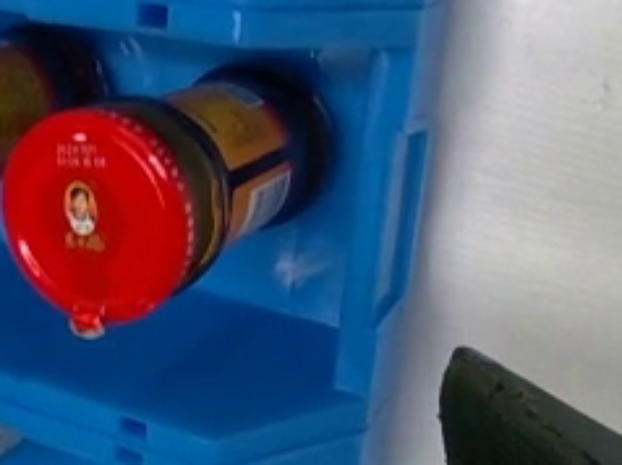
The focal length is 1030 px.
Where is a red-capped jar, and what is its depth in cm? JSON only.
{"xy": [129, 194], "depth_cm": 29.5}
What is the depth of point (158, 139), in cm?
29.5
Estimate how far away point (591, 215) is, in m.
0.37
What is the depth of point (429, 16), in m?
0.33
